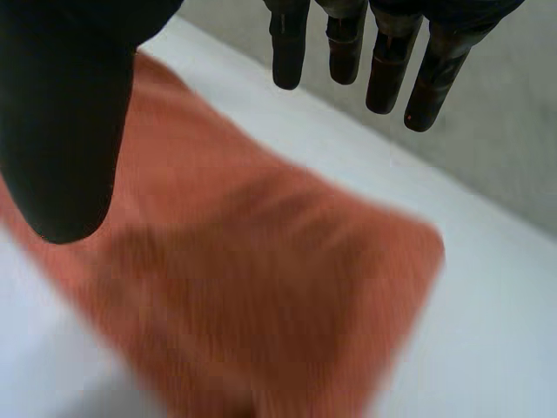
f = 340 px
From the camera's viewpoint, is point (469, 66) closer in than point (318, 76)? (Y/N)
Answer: Y
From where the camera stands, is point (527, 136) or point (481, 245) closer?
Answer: point (481, 245)
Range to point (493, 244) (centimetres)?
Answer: 44.3
